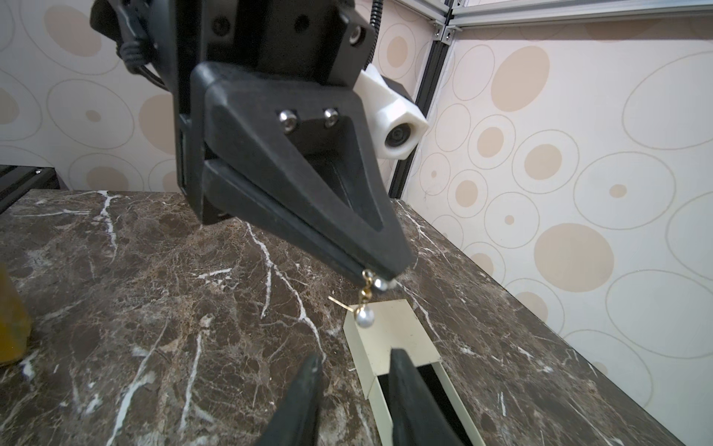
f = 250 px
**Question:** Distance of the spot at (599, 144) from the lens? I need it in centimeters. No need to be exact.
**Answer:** 38

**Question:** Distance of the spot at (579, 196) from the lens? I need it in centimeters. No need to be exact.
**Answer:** 40

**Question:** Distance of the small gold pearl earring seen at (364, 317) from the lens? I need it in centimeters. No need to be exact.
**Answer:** 9

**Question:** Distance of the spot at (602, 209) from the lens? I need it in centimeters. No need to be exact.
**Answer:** 38

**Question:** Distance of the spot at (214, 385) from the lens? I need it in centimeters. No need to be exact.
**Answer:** 22

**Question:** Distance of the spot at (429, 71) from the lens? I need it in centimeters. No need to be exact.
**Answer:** 62

